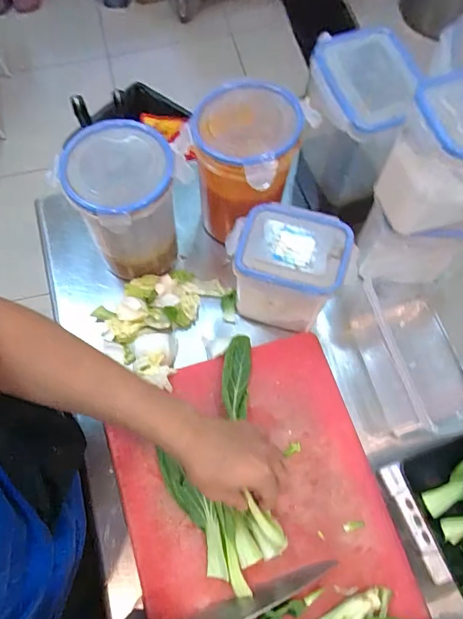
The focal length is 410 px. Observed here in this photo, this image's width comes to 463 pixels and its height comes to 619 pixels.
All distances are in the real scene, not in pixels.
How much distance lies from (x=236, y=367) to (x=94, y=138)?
0.316 m

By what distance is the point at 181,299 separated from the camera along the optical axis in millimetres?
581

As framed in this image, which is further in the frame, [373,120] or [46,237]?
[46,237]

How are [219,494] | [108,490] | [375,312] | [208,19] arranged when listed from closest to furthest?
[219,494], [108,490], [375,312], [208,19]

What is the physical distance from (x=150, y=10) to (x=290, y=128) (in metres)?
2.025

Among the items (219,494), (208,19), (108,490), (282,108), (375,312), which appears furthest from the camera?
(208,19)

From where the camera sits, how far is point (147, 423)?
36.5cm

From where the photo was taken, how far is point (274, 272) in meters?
0.483

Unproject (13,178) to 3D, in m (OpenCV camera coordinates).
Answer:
(-0.877, -0.500, 1.698)

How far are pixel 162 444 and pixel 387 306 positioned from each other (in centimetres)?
38.4

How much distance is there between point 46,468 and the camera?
0.370 metres

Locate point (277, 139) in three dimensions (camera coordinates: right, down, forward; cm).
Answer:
(4.9, -18.2, 49.8)

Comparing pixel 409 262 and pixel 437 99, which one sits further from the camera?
pixel 409 262

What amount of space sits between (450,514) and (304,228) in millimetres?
349

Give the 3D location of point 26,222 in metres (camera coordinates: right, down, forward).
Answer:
(-0.887, -0.355, 1.796)

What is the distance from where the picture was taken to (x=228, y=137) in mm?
507

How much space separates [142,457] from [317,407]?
23.1 cm

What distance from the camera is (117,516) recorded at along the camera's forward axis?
0.452 m

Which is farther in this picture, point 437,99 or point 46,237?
point 46,237

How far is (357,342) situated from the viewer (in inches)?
24.54

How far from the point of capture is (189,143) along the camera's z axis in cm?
51.4

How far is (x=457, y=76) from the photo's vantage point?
436 mm

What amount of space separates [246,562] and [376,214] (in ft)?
1.440
